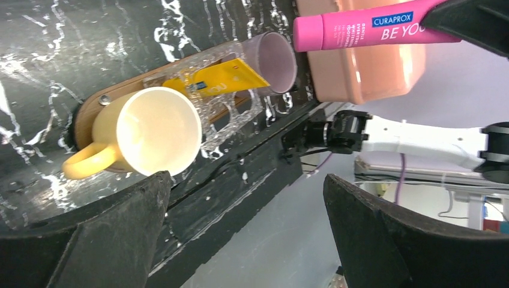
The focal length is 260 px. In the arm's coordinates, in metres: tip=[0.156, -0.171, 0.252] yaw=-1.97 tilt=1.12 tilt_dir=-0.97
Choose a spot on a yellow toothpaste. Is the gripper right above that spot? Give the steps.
Yellow toothpaste: at (228, 77)
Going straight down, the gripper lands at: (100, 158)
Offset right in the image ~ 0.065 m
Offset up in the image ~ 0.082 m
Image right, in the arm's axes = (cos(yaw), sin(yaw)) = (cos(-1.97), sin(-1.97)) = (-0.389, -0.921)
Image up, in the arm's axes = (-sin(yaw), cos(yaw)) = (0.921, -0.389)
Move = offset right * image right + offset up * image up = 0.065 * (-0.389, -0.921) + 0.082 * (0.921, -0.389) = (0.050, -0.092) m
Target = tip + move = (0.156, -0.171) + (0.050, -0.092) = (0.206, -0.263) m
Length of the move = sqrt(0.050**2 + (-0.092)**2) = 0.105 m
Lined up (within 0.02 m)? 0.105 >= 0.02, so no
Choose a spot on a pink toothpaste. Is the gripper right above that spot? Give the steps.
Pink toothpaste: at (382, 25)
Going straight down, the gripper lands at: (100, 158)
Offset right in the image ~ 0.119 m
Offset up in the image ~ 0.114 m
Image right, in the arm's axes = (cos(yaw), sin(yaw)) = (cos(-1.97), sin(-1.97)) = (-0.389, -0.921)
Image up, in the arm's axes = (-sin(yaw), cos(yaw)) = (0.921, -0.389)
Move = offset right * image right + offset up * image up = 0.119 * (-0.389, -0.921) + 0.114 * (0.921, -0.389) = (0.059, -0.154) m
Target = tip + move = (0.156, -0.171) + (0.059, -0.154) = (0.215, -0.325) m
Length of the move = sqrt(0.059**2 + (-0.154)**2) = 0.165 m
Lined up (within 0.02 m)? 0.165 >= 0.02, so no
